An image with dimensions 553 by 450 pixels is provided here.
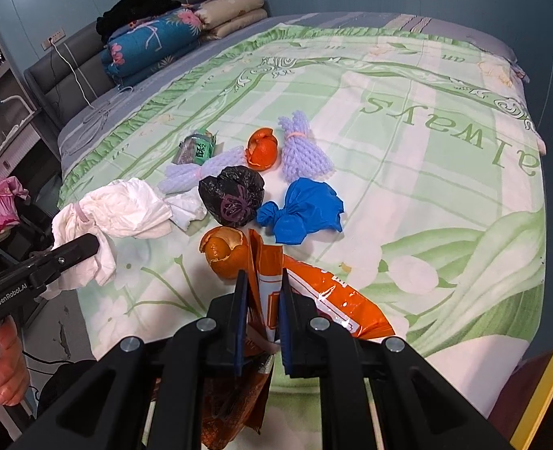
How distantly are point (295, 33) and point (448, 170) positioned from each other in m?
0.865

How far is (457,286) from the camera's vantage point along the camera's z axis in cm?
18.5

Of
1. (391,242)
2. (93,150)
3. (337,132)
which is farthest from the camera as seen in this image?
(93,150)

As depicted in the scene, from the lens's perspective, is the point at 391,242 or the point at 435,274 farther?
the point at 391,242

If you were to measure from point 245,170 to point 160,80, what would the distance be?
1.054 metres

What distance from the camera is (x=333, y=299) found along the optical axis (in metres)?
0.134

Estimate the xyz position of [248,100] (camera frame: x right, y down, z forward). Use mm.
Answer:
(-61, -279, 508)

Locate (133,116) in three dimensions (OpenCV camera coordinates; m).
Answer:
(-0.510, -0.386, 0.724)

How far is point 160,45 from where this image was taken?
1024 millimetres

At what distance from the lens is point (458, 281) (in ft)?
0.612

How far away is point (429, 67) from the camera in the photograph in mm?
410

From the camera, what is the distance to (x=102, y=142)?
68.6 cm

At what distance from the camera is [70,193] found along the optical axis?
1.665ft

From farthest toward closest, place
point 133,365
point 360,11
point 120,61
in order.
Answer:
1. point 360,11
2. point 120,61
3. point 133,365

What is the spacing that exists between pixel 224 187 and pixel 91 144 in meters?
0.841

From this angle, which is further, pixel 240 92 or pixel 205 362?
pixel 240 92

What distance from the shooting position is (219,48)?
104.4 cm

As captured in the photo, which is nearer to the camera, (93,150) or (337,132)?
(337,132)

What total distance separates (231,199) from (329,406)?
8.77 inches

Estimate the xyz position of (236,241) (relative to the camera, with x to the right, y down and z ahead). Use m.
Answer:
(-0.042, 0.017, 0.254)

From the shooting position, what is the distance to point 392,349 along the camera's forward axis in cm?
6.6

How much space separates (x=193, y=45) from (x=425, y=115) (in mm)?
1534

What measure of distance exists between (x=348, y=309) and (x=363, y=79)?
473mm
